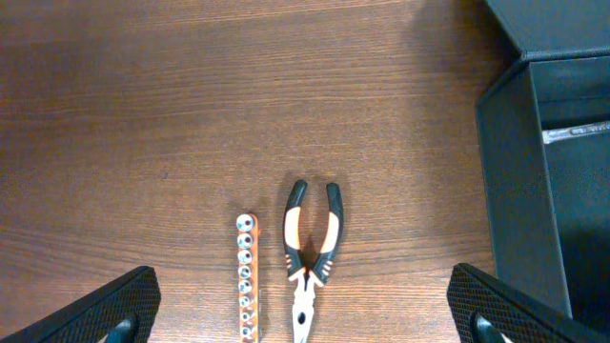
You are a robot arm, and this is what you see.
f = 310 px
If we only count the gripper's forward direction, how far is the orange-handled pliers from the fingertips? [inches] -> around 5.1 in
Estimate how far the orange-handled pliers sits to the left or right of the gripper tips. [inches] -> 0.4 in right
